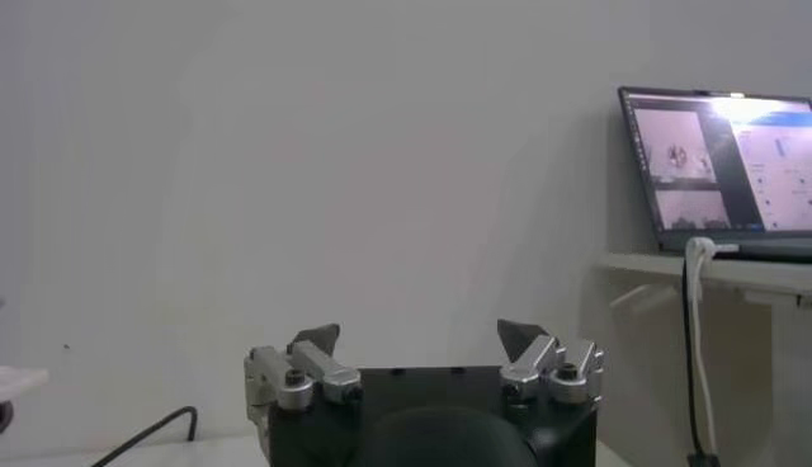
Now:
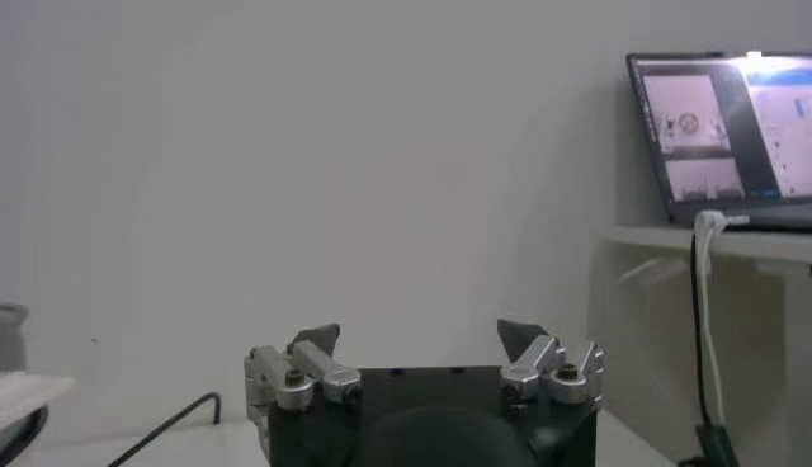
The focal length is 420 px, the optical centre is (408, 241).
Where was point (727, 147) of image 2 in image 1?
[713, 181]
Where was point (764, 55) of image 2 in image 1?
[746, 96]
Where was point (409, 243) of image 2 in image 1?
[401, 259]
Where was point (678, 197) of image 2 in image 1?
[667, 225]
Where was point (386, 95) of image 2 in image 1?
[385, 112]
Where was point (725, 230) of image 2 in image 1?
[715, 257]
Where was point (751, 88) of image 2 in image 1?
[735, 126]
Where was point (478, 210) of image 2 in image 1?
[472, 230]
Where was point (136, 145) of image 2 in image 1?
[129, 146]
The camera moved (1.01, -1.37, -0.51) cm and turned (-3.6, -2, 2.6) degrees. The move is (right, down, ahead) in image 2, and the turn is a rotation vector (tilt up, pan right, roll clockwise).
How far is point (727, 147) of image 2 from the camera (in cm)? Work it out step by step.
Match in image 1: (713, 181)
Lens distortion: small
With the camera's turn undone = (713, 181) rotated by (3.6, 2, -2.6) degrees = (736, 137)
Shift in y = 137 − 147 = -10 px
Pixels from centre = 137 − 241 = -104 px
Depth = (focal length × move down − pixels from centre × move ahead) ÷ shift = (420 × (-1.37) − (-104) × (-0.51)) ÷ (-10) = (-575.4 − 53.04) ÷ (-10) = -628.44 ÷ (-10) = 62.8 cm
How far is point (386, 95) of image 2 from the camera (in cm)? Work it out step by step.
Match in image 1: (385, 112)
Lens distortion: small
With the camera's turn undone = (385, 112) rotated by (3.6, 2, -2.6) degrees = (393, 84)
Shift in y = 84 − 95 = -11 px
Pixels from centre = 84 − 241 = -157 px
Depth = (focal length × move down − pixels from centre × move ahead) ÷ shift = (420 × (-1.37) − (-157) × (-0.51)) ÷ (-11) = (-575.4 − 80.07) ÷ (-11) = -655.47 ÷ (-11) = 59.6 cm
